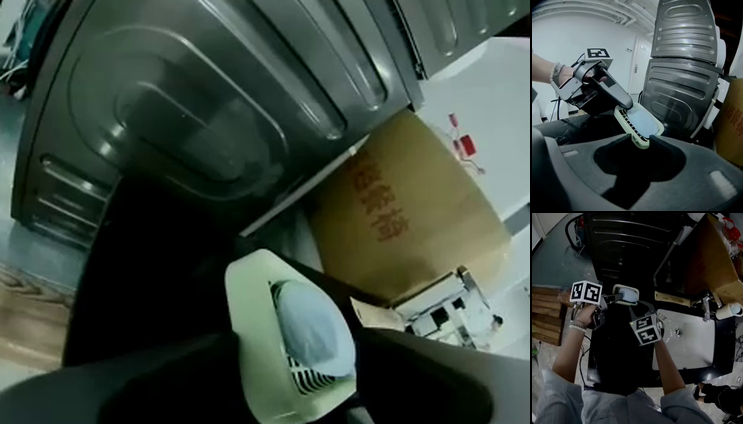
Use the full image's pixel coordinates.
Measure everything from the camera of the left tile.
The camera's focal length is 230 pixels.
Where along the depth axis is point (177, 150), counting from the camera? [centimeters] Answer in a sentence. The camera sees point (177, 150) at a depth of 40.8 cm.
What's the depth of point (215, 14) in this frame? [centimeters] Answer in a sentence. Relative to the camera, point (215, 14) sits at a depth of 26.3 cm.
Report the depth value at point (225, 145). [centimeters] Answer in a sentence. From the viewpoint of this photo, point (225, 145) is 41.4 cm away.
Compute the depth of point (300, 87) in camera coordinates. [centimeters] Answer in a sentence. From the look of it, point (300, 87) is 35.1 cm from the camera.
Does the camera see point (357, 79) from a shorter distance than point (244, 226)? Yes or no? yes
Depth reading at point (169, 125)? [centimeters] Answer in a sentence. Relative to the camera, point (169, 125) sits at a depth of 37.1 cm.
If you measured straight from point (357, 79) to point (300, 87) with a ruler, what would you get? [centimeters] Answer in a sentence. The vector from point (357, 79) to point (300, 87) has a length of 10.1 cm.
